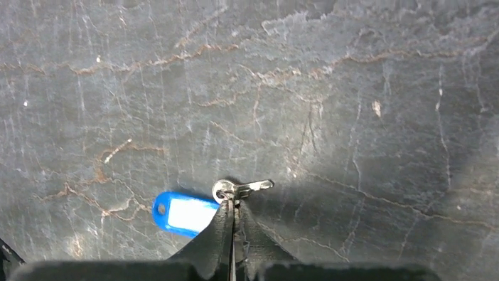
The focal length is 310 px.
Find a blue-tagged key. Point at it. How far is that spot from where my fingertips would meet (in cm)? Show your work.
Where the fingertips would meet: at (234, 206), depth: about 15.0 cm
Blue-tagged key: at (183, 211), depth: about 16.7 cm
Ahead = object depth - fingertip depth = 16.7 - 15.0 = 1.7 cm
Right of the fingertips: about -2.8 cm
Down from the fingertips: about 0.5 cm
Total distance = sqrt(ahead^2 + right^2 + down^2) = sqrt(1.7^2 + (-2.8)^2 + 0.5^2) = 3.3 cm
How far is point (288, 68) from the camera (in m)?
0.130
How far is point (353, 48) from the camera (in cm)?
11.6
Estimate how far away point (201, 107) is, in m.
0.158
